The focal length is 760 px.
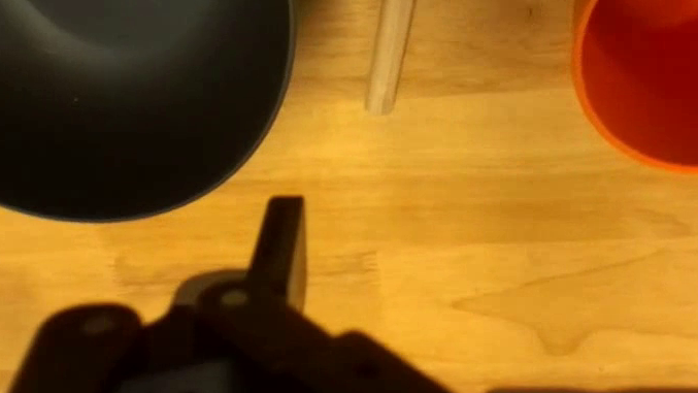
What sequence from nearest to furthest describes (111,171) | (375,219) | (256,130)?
(256,130) < (111,171) < (375,219)

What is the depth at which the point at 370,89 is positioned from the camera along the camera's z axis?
31.1cm

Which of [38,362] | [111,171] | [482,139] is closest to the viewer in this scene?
[38,362]

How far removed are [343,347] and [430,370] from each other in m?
0.322

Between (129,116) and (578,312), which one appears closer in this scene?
(129,116)

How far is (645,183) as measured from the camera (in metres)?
0.325

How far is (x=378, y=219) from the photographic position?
35.6 cm

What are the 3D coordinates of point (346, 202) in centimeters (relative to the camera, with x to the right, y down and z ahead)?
(-0.1, 0.3, 35.4)

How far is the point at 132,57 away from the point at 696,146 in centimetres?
22.0

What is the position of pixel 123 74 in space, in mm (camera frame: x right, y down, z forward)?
(-95, -51, 318)

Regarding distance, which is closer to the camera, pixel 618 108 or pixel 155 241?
pixel 618 108

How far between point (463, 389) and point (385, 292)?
7.7 centimetres

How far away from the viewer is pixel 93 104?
1.037 ft

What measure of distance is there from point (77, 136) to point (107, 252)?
0.103 metres

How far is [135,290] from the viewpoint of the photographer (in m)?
0.407

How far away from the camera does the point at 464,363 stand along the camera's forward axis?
1.320ft

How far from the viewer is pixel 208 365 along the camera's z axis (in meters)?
0.113

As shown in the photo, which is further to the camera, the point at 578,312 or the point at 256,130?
the point at 578,312

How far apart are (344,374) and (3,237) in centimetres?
35.6

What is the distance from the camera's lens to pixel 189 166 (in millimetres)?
285

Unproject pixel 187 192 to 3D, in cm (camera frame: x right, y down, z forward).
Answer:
(-5.9, -0.2, 27.7)

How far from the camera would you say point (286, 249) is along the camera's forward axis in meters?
0.134

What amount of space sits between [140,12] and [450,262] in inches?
7.11
